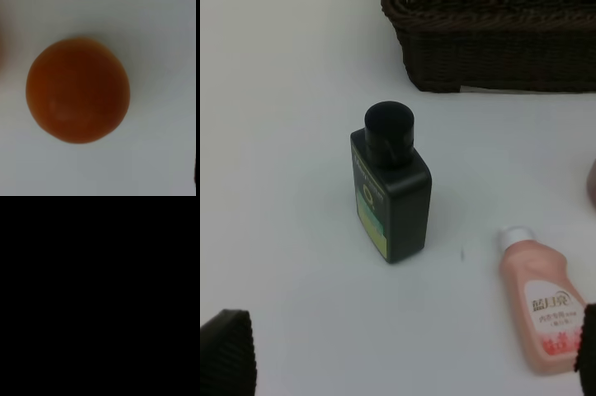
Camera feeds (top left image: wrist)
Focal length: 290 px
Aligning the claw with the peach @ <78, 89> in the gripper's frame takes 3 mm left and 8 mm up.
To be level with the peach @ <78, 89>, the gripper must still advance 50 mm.
